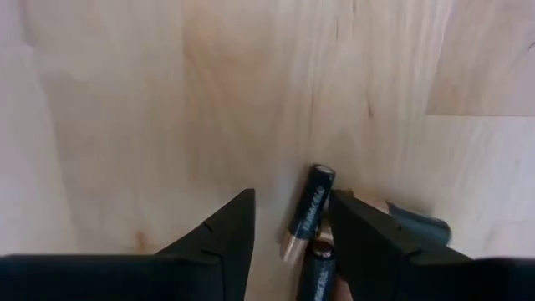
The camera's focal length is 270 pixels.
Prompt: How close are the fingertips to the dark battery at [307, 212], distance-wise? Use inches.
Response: 0.3 in.

